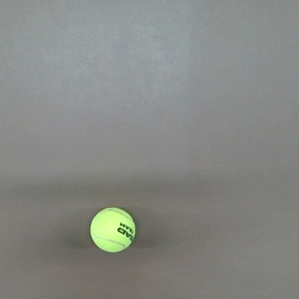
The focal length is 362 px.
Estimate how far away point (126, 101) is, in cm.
48.1
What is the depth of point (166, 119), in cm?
48.6
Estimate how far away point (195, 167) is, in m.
0.502
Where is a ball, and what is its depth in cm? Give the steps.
Pixel: (113, 229)
Opposite edges: (89, 230), (136, 230)
Size in pixels = 136 − 89 = 47 px
Physical size ≈ 6.3 cm
Depth = focal length × physical size / size in pixels = 362 × 6.3 / 47 = 48.5 cm
